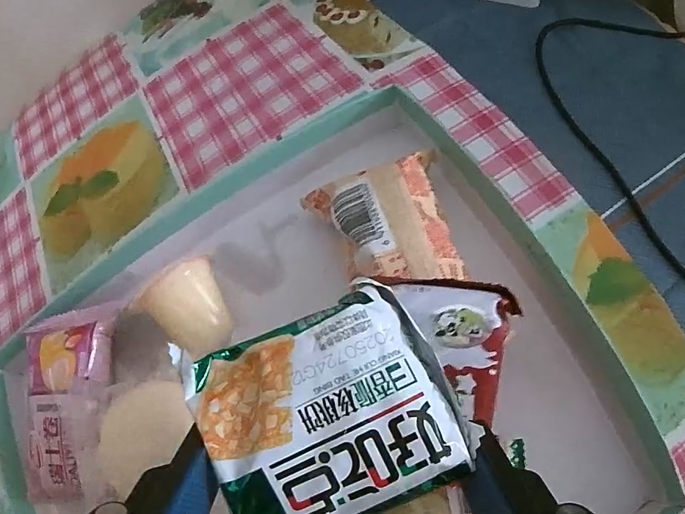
Query: What's the green packet seen at <327, 419>'s width, in m? Leave out the unit.
Result: 0.057
Query: What depth does the camera see the green packet seen at <327, 419> at, in m? Leave out the unit.
Result: 0.098
